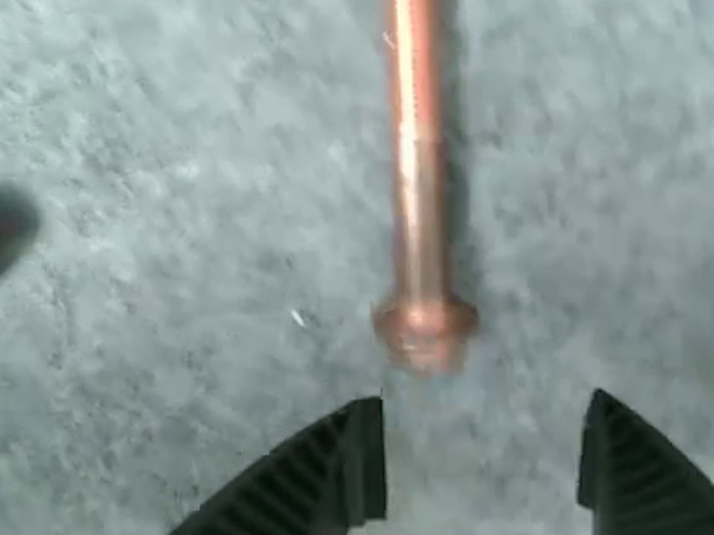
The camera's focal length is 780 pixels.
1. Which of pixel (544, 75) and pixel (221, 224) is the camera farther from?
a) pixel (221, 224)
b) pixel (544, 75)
a
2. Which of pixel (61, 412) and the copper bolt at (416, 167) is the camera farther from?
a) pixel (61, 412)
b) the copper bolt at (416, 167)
a
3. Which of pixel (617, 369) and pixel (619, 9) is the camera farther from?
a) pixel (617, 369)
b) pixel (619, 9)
a
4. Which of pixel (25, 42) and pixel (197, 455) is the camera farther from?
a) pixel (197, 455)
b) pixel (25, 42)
a
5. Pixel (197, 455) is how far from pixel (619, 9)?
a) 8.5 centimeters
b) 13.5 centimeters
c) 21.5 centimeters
b
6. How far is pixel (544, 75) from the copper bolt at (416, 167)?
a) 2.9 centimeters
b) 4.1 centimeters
a
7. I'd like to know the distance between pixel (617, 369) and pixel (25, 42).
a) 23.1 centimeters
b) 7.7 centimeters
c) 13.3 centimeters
c
